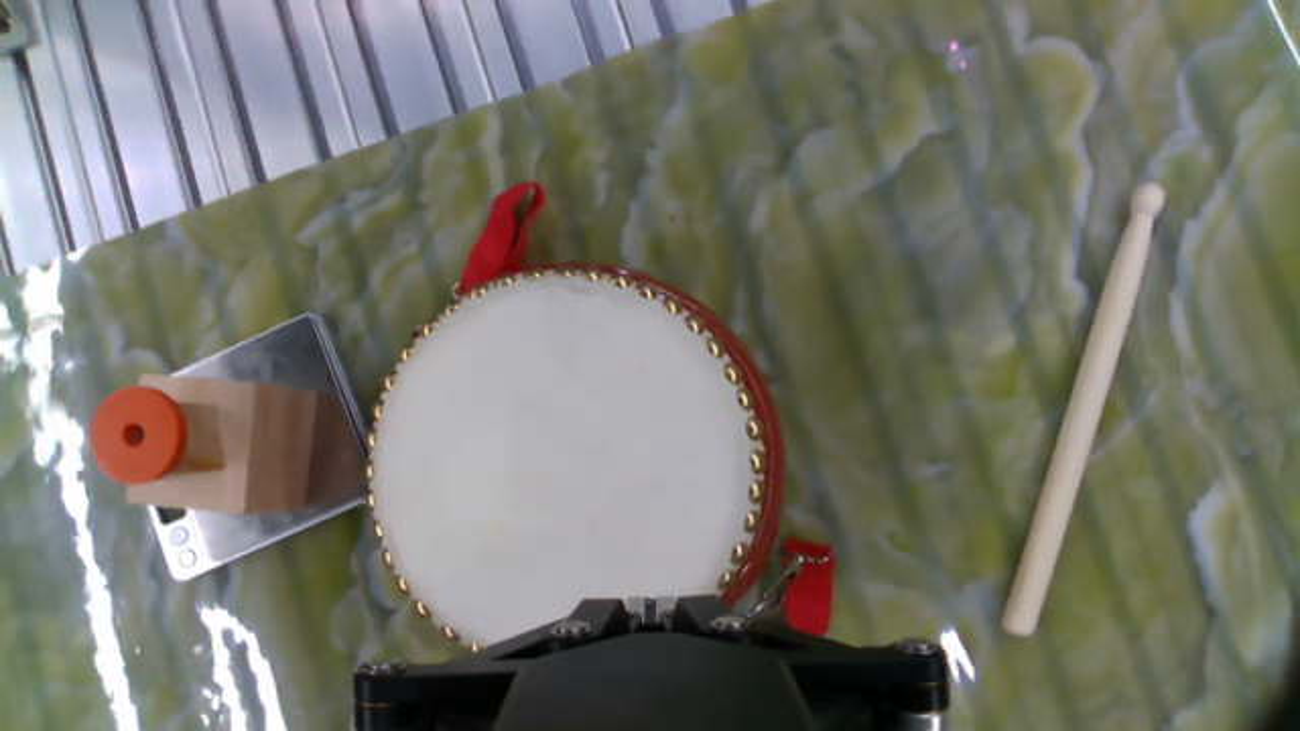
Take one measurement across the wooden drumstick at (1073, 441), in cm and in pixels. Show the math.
Physical size ≈ 22.7 cm
Opposite edges: (1015, 634), (1153, 183)
Size in pixels = √((1153 - 1015)² + (634 - 183)²) = 472 px
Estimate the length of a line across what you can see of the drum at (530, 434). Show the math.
Physical size ≈ 17.5 cm
Opposite edges: (403, 356), (759, 575)
Size in pixels = √((759 - 403)² + (575 - 356)²) = 418 px
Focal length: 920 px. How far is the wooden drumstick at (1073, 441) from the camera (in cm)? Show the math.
Depth = focal length · physical size / size in pixels = 920 · 22.7 / 472 = 44.2 cm
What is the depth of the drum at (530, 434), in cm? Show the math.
Depth = focal length · physical size / size in pixels = 920 · 17.5 / 418 = 38.5 cm
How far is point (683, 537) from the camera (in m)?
0.362
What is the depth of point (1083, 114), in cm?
46.2
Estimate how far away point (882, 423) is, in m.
0.465
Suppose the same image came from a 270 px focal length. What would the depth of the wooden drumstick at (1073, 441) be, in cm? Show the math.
Depth = focal length · physical size / size in pixels = 270 · 22.7 / 472 = 13.0 cm
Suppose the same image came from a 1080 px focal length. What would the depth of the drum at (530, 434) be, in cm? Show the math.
Depth = focal length · physical size / size in pixels = 1080 · 17.5 / 418 = 45.2 cm
